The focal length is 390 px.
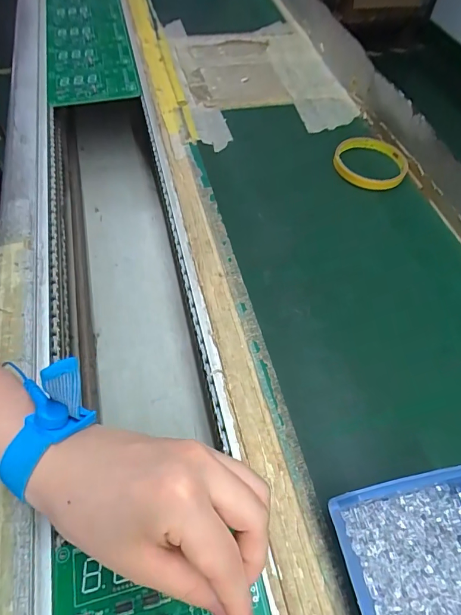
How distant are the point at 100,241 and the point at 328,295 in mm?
347

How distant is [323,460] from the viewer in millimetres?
277

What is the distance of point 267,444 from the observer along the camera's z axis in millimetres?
281

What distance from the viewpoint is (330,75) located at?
55.6 cm

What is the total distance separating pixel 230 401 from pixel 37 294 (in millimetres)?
199

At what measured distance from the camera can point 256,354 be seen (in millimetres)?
317

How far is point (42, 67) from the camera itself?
24.99 inches

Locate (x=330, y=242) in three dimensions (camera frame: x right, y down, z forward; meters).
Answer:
(0.102, -0.066, 0.396)

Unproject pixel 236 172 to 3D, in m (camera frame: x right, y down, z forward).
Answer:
(0.007, -0.154, 0.444)

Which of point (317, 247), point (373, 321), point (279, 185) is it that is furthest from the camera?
point (279, 185)

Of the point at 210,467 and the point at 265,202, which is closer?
the point at 210,467

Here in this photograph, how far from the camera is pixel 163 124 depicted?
1.641 feet

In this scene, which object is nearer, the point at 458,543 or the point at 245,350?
the point at 458,543

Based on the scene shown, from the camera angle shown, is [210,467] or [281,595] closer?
[210,467]

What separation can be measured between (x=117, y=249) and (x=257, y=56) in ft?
1.17

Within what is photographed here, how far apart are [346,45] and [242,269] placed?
368 mm

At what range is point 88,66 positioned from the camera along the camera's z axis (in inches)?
24.21

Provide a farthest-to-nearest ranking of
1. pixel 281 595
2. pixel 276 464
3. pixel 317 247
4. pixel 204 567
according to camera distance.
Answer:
pixel 317 247
pixel 276 464
pixel 281 595
pixel 204 567

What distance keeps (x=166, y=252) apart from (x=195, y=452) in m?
0.38

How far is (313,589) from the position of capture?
23.5 centimetres

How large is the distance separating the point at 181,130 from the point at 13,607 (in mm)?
476

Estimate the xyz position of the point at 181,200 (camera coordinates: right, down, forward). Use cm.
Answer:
(-5.4, -11.7, 42.5)

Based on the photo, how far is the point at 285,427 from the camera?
285 mm
